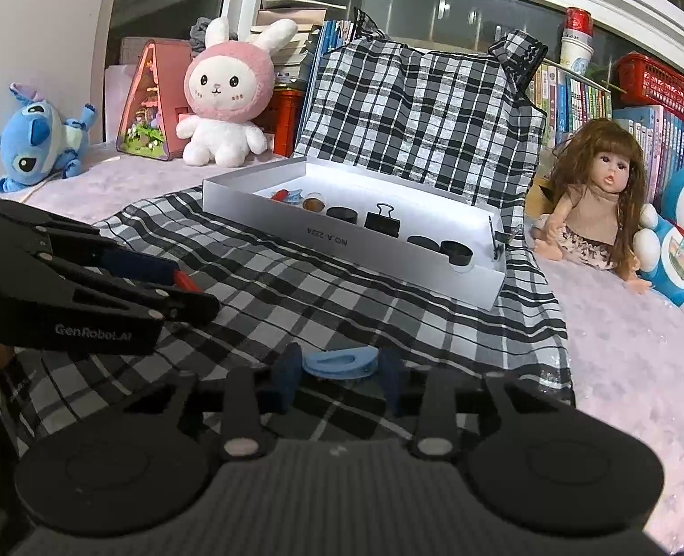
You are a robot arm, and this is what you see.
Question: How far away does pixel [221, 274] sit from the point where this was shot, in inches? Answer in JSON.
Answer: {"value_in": 9.5}

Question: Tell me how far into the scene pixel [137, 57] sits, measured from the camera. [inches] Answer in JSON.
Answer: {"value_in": 21.4}

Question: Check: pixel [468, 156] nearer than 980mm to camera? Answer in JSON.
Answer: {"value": true}

